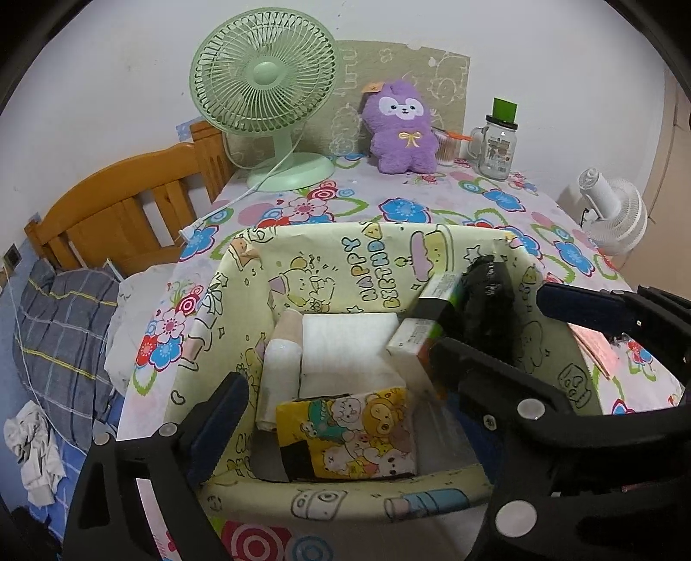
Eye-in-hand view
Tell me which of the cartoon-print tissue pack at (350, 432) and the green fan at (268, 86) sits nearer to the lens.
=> The cartoon-print tissue pack, it seems.
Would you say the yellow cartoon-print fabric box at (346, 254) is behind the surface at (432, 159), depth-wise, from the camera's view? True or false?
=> False.
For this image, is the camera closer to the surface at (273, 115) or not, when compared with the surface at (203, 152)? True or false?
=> True.
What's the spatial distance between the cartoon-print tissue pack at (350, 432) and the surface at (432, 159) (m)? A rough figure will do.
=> About 0.50 m apart.
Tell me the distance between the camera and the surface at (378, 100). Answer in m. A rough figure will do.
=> Roughly 0.41 m.
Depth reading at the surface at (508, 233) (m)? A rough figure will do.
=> 0.16 m.
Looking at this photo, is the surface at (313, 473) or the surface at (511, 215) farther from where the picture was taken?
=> It's the surface at (511, 215).
